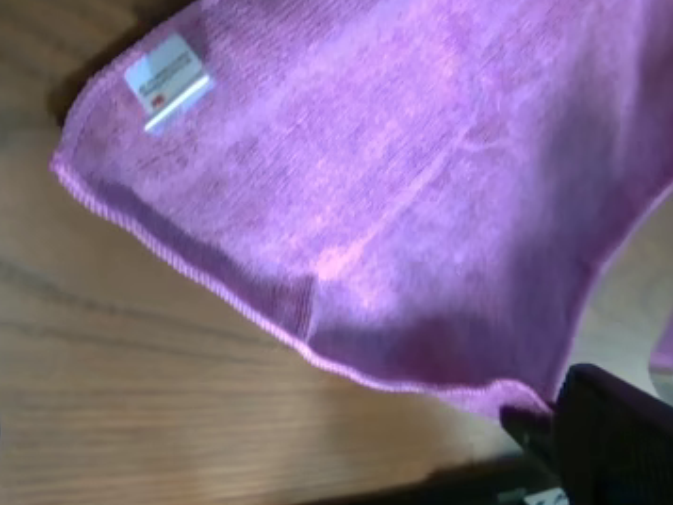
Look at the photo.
1. Across and up/down, how far is the fleecy cloth near (481,63) from where the TCP is pointing? Round it.
Right 9 cm and up 1 cm.
2. How far ahead of the fingertips is the white tag near (168,81), measured along the gripper's pointing direction? Round it.
Roughly 11 cm.
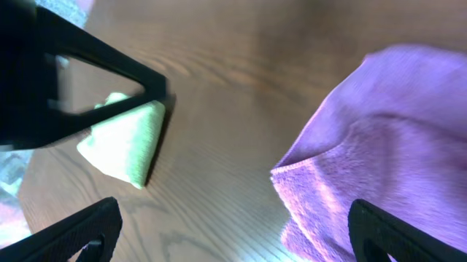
3. How far ahead of the fingertips is the green cloth near (117,148), measured along the gripper's pointing direction? Round it.
Roughly 22 cm.
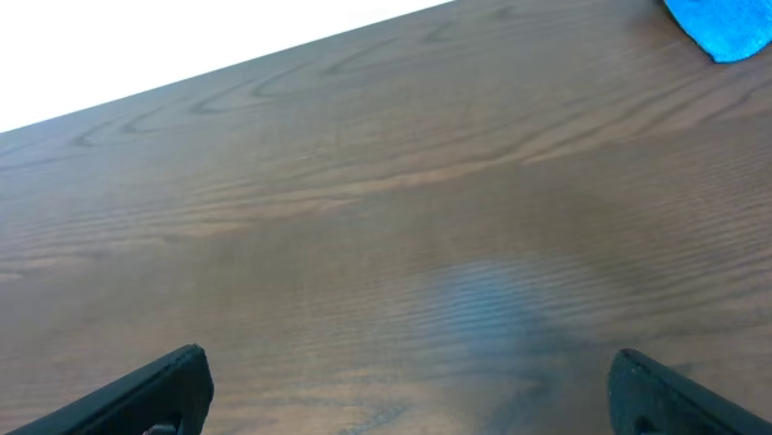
4. How far ahead of the fingertips is the fleecy cloth near (731,26), measured along the gripper's pointing direction? Round it.
Roughly 33 cm.
